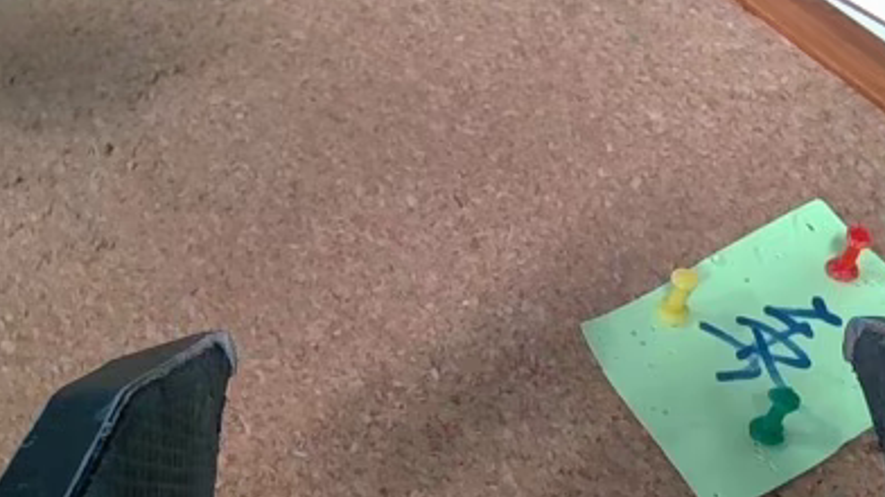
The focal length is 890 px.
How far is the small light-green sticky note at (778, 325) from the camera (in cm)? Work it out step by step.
True span: about 5.1 cm
Opposite edges: (732, 244), (844, 440)
Span in pixels = sqrt((844 - 732)^2 + (440 - 244)^2) = 226 px
Distance = focal length * true span / span in pixels = 890 * 5.1 / 226 = 20.1 cm
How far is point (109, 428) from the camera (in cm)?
7.1
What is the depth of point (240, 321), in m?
0.204
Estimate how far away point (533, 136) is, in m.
0.229
